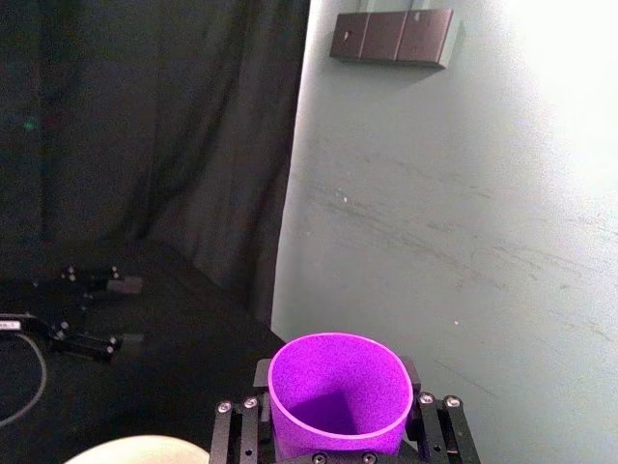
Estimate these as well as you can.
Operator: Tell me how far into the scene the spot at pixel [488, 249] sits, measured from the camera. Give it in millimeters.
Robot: about 646 mm
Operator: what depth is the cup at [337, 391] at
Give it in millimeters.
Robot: about 159 mm
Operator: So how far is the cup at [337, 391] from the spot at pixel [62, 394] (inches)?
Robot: about 16.4 in
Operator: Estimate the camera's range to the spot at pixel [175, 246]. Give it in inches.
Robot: about 35.3 in
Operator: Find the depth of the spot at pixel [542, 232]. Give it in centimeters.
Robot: about 58.9 cm
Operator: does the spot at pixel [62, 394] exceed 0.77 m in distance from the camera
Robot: nope
